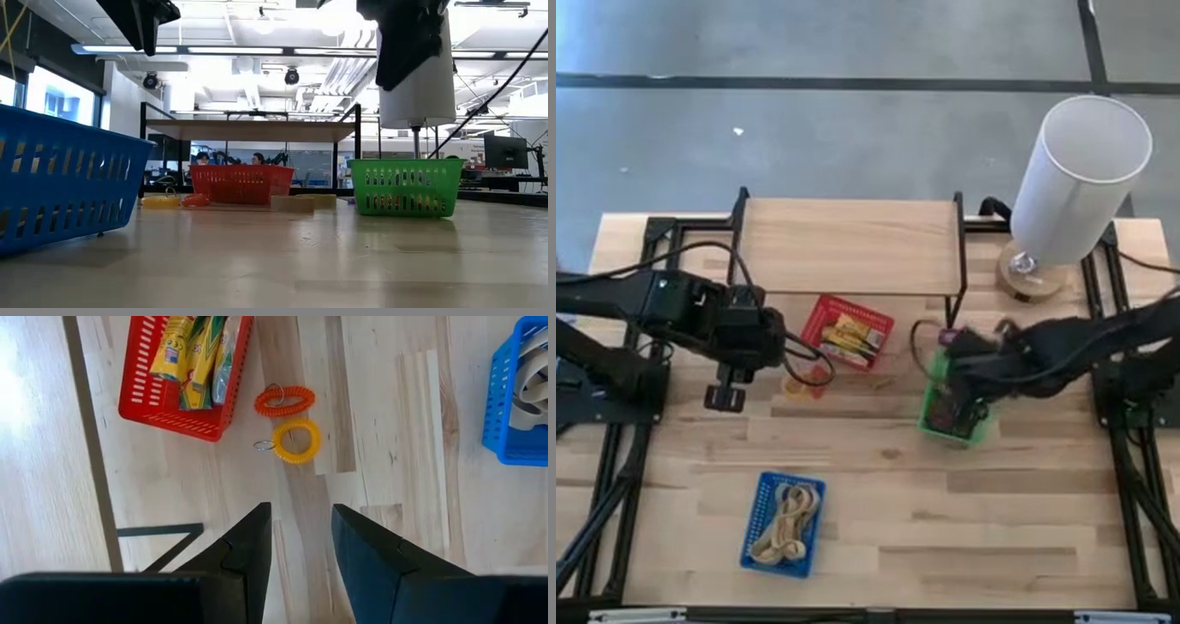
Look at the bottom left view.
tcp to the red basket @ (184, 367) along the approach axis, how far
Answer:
19.8 cm
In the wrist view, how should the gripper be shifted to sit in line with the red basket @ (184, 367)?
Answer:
left by 10.2 cm; up by 5.9 cm
